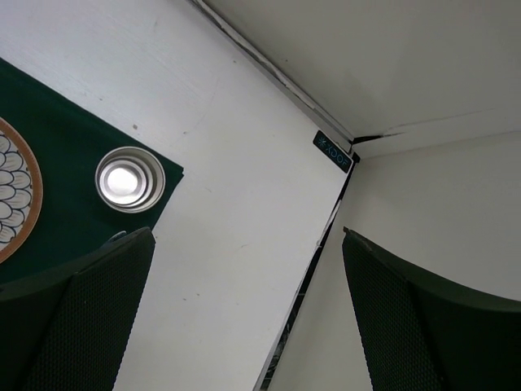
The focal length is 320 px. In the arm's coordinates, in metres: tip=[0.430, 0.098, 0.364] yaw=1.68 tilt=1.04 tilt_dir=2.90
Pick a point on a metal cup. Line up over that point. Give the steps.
Metal cup: pixel (131, 179)
Spot straight below the gripper: (130, 223)
Offset right in the picture ≈ -0.001 m
Offset up in the picture ≈ 0.062 m
Picture right, in the arm's axes = (cos(yaw), sin(yaw)) = (cos(1.68), sin(1.68)) = (-0.109, 0.994)
Picture up, in the arm's axes = (-sin(yaw), cos(yaw)) = (-0.994, -0.109)
Move = offset right × picture right + offset up × picture up = -0.001 × (-0.109, 0.994) + 0.062 × (-0.994, -0.109) = (-0.062, -0.008) m
Target = tip + move = (0.430, 0.098) + (-0.062, -0.008) = (0.368, 0.090) m
Distance to move = √((-0.062)² + (-0.008)²) = 0.063 m
Lined up before the move (within 0.02 m)? 0.063 ≥ 0.02, so no
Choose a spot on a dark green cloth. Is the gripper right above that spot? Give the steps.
Dark green cloth: pixel (67, 138)
Spot straight below the gripper: (130, 223)
Offset right in the picture ≈ -0.082 m
Offset up in the picture ≈ 0.109 m
Picture right, in the arm's axes = (cos(yaw), sin(yaw)) = (cos(1.68), sin(1.68)) = (-0.109, 0.994)
Picture up, in the arm's axes = (-sin(yaw), cos(yaw)) = (-0.994, -0.109)
Move = offset right × picture right + offset up × picture up = -0.082 × (-0.109, 0.994) + 0.109 × (-0.994, -0.109) = (-0.099, -0.093) m
Target = tip + move = (0.430, 0.098) + (-0.099, -0.093) = (0.331, 0.005) m
Distance to move = √((-0.099)² + (-0.093)²) = 0.136 m
Lined up (within 0.02 m)? 0.136 ≥ 0.02, so no
